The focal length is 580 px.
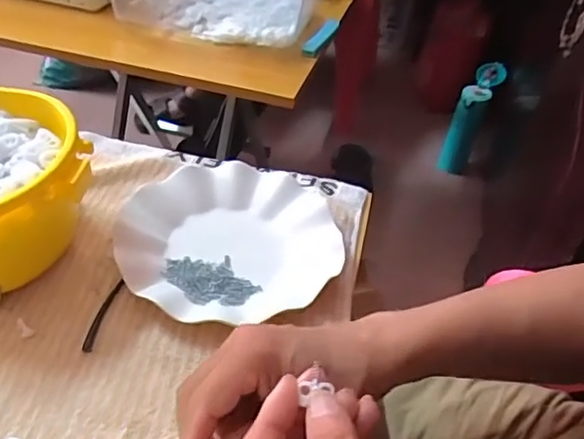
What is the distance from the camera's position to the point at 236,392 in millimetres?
312

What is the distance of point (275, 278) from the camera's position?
466mm

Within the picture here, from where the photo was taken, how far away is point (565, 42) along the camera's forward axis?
80.1 centimetres

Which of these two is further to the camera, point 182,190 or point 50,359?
point 182,190

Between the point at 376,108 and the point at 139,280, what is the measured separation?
1.498m

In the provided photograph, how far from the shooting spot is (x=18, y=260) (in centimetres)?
41.4

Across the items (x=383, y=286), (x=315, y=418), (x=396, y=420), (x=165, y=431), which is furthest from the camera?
(x=383, y=286)

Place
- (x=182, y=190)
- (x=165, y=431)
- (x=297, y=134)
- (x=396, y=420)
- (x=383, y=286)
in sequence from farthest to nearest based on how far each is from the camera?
(x=297, y=134) > (x=383, y=286) > (x=182, y=190) > (x=396, y=420) > (x=165, y=431)

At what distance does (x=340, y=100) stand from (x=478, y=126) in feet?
1.557

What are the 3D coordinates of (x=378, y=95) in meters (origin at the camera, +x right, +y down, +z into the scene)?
(0.259, -0.380, 1.848)

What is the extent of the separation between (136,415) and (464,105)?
1.210m

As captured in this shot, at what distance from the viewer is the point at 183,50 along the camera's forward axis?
78.6 centimetres

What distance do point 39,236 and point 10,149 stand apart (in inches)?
2.99

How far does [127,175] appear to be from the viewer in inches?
22.07

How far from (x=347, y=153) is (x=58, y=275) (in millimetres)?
997

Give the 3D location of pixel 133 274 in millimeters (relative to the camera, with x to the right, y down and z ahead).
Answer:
(-123, 43, 439)

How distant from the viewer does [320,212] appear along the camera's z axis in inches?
20.25

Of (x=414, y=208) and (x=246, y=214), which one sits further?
(x=414, y=208)

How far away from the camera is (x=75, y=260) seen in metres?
0.470

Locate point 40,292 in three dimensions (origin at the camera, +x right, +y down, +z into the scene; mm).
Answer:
(-200, 58, 441)

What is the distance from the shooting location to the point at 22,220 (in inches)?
15.53

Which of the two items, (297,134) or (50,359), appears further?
(297,134)

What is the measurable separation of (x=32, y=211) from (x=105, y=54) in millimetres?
419
